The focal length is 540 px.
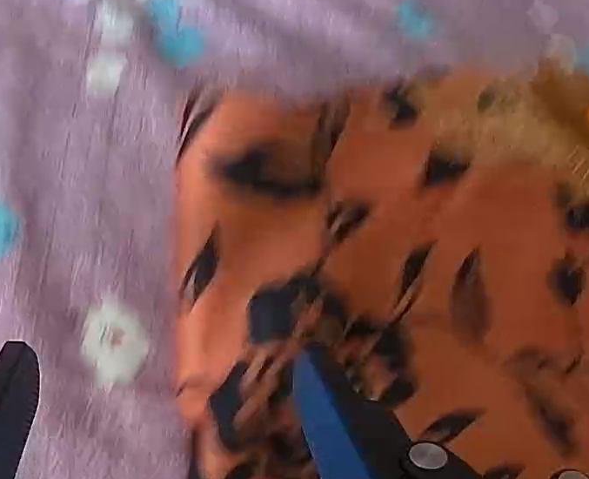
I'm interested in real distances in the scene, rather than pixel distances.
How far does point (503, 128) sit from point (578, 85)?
0.268 ft

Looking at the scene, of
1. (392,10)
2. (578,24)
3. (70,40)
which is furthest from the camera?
(578,24)

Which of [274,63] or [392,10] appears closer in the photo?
[274,63]

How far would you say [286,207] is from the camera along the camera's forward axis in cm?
16.0

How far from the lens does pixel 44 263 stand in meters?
0.166

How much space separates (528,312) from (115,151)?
161 mm

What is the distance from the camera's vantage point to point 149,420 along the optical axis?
0.496 ft

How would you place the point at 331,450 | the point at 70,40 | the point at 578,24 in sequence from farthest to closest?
the point at 578,24
the point at 70,40
the point at 331,450

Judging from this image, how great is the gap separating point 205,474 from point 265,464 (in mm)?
15

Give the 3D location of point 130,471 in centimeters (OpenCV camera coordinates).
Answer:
(-4.5, 7.0, 14.3)

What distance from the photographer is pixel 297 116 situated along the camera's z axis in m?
0.166

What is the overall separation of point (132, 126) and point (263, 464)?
0.444ft

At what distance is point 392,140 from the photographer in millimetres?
186

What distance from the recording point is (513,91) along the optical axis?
226 millimetres

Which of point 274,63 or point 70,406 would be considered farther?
point 274,63

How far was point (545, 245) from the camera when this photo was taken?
0.186 metres

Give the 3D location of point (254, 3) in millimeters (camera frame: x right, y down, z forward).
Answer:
(-15, -115, 244)

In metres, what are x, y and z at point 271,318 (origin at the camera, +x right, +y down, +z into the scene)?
(-0.006, 0.021, 0.145)

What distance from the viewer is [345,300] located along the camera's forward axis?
0.156 metres

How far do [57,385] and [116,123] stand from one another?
4.07 inches

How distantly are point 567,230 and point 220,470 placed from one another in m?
0.154

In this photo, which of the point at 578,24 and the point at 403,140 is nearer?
the point at 403,140

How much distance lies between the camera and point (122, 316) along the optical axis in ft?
0.537
